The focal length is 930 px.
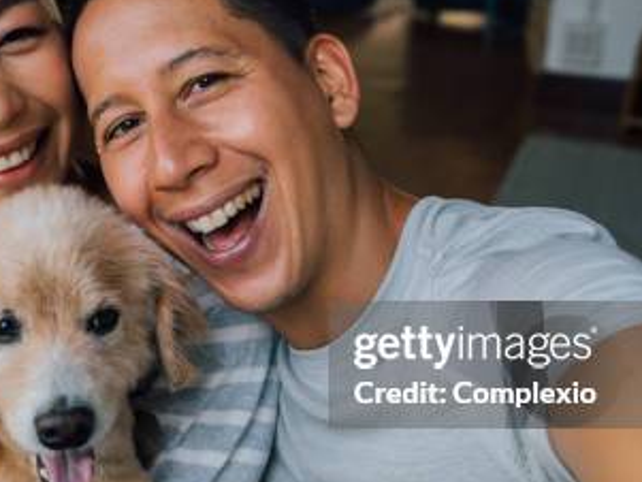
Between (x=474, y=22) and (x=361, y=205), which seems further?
(x=474, y=22)

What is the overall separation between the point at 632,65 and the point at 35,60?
14.3 ft

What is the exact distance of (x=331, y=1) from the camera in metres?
6.49

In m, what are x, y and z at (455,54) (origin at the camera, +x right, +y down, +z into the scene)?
(0.80, -1.12, 5.70)

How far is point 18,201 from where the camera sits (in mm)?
831

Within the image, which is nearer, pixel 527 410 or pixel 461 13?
pixel 527 410

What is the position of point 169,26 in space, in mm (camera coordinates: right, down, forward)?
(-126, -178, 761)

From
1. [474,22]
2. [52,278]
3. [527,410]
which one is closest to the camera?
[527,410]

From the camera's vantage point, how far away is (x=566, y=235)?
27.5 inches

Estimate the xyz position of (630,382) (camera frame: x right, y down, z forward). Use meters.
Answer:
(0.16, 0.08, 0.52)

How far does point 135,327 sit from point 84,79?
230 millimetres

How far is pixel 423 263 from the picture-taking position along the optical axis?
79 cm

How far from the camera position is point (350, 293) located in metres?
0.83

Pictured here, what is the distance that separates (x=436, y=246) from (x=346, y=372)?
13cm

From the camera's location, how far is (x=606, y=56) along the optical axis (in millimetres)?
4789

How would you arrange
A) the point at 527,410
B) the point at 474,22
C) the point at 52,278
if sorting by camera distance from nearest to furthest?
the point at 527,410 → the point at 52,278 → the point at 474,22

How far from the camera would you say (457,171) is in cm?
383

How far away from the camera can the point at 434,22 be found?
20.9 ft

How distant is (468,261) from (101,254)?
325 millimetres

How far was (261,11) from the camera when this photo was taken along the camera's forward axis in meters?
0.81

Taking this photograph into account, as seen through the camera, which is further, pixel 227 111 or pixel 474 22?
pixel 474 22

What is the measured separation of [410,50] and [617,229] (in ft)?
9.31

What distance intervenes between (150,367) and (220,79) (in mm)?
280
